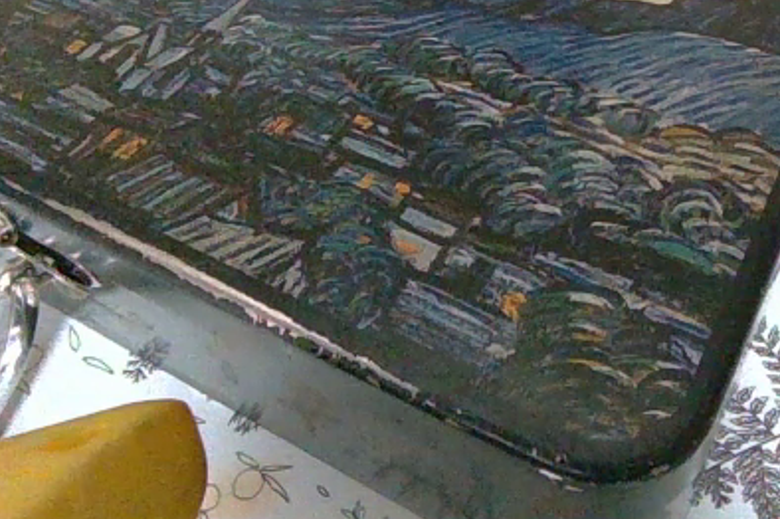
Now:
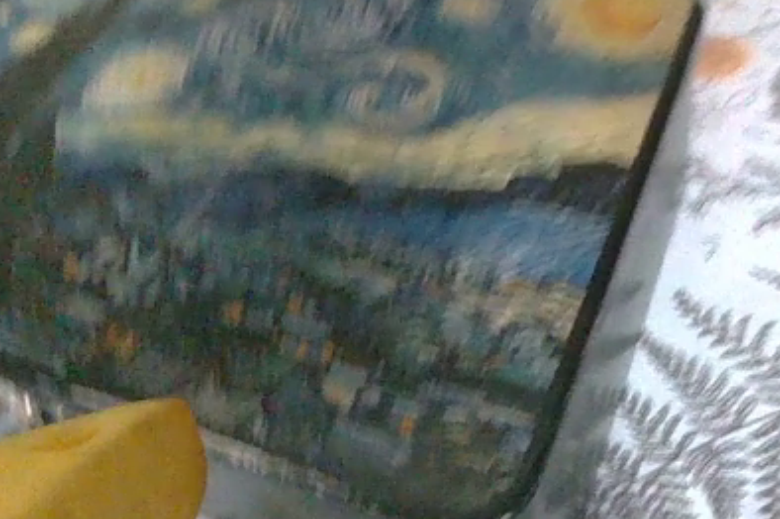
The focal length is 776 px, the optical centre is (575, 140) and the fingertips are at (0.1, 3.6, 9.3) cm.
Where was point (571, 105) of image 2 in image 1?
out of view
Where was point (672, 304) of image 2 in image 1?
out of view
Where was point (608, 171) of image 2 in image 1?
out of view
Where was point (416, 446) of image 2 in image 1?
[526, 332]
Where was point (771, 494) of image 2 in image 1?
out of view
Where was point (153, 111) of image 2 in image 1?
out of view
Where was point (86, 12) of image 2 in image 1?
out of view
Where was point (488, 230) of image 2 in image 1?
[644, 56]
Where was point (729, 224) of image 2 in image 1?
out of view
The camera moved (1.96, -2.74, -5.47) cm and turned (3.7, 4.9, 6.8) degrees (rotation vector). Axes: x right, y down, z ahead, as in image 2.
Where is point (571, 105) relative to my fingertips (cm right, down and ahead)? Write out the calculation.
Same point in image 1: out of view, so can't triangulate
Estimated depth ~ 21.2 cm
Right of the camera = (x - centre x) * depth / focal length = (571 - 575) * 21.2 / 776 = -0.1 cm
Down from the camera = (y - centre y) * depth / focal length = (105 - 140) * 21.2 / 776 = -1.0 cm
From the fingertips = (right, down, depth) - fingertips = (-0.1, -1.0, 21.2) - (0.1, 3.6, 9.3) = (-0.2, -4.6, 11.9) cm
Between the fingers? no
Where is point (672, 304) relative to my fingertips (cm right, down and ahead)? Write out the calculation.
Same point in image 1: out of view, so can't triangulate
Estimated depth ~ 26.6 cm
Right of the camera = (x - centre x) * depth / focal length = (672 - 575) * 26.6 / 776 = 3.3 cm
Down from the camera = (y - centre y) * depth / focal length = (304 - 140) * 26.6 / 776 = 5.6 cm
From the fingertips = (right, down, depth) - fingertips = (3.3, 5.6, 26.6) - (0.1, 3.6, 9.3) = (3.2, 2.0, 17.3) cm
Between the fingers? no
